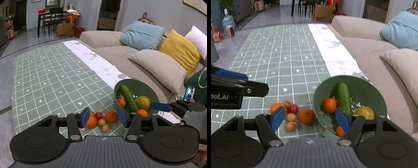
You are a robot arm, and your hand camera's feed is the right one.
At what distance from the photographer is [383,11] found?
8.249 ft

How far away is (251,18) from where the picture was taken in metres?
2.670

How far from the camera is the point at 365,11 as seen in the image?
2580 mm

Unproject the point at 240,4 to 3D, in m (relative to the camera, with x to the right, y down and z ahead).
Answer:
(-1.888, -2.048, 2.069)

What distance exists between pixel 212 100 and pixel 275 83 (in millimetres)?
355

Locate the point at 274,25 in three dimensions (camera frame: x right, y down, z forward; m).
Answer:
(-0.836, -1.237, 2.171)

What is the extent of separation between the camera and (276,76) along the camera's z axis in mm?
434

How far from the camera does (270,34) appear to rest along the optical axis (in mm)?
726

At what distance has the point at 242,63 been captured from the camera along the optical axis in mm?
487

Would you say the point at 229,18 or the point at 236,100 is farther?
the point at 229,18

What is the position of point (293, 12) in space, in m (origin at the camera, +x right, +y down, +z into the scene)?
(-0.590, -2.031, 2.907)

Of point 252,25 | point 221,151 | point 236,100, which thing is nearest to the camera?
point 221,151

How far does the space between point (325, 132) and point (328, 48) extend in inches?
19.02

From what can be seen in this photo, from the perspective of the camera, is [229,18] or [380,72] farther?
[229,18]

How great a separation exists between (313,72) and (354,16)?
7.352 feet

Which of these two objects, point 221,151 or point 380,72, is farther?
point 380,72

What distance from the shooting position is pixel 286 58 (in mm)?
522

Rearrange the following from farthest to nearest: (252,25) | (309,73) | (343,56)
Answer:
(252,25), (343,56), (309,73)

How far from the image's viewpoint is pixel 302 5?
3.280 m

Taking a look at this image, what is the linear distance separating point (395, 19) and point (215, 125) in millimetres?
1354

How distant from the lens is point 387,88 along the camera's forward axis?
0.423 m

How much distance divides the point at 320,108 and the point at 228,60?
147.2cm

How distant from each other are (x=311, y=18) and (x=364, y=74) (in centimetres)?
262.8
